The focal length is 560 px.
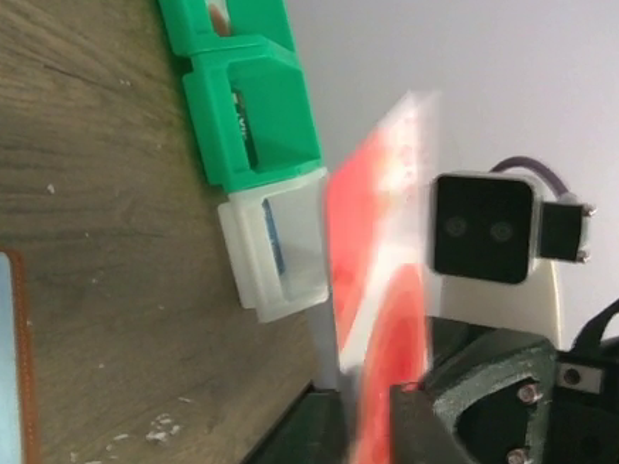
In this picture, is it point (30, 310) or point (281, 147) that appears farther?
point (281, 147)

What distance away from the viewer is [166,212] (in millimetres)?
438

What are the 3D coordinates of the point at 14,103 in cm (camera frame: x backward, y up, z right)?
(-30.6, 6.8, -15.5)

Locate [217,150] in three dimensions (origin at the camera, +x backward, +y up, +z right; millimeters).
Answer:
(-491, 71, -79)

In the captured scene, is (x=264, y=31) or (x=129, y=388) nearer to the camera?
(x=129, y=388)

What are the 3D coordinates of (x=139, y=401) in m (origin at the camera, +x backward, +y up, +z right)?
(-0.357, -0.105, -0.105)

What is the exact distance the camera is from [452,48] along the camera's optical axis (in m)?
0.74

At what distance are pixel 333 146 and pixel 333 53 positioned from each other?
13.2 cm

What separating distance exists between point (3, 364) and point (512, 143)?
0.65 metres

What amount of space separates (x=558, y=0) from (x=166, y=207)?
23.24 inches

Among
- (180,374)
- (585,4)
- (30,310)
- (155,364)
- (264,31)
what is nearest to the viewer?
(30,310)

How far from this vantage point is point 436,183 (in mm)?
223

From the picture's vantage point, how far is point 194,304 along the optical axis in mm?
451

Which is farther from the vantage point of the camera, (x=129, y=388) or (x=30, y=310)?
(x=129, y=388)

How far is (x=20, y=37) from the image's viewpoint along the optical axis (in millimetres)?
322

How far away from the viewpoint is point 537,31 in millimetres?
712

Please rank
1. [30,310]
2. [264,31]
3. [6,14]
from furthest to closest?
[264,31] > [6,14] > [30,310]

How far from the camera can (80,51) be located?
37.2 cm

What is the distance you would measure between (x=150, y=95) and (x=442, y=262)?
0.32 m

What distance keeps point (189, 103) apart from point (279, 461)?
47.8cm

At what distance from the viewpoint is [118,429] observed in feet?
1.09

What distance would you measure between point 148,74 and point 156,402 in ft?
0.83

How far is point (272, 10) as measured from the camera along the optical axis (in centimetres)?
62.4
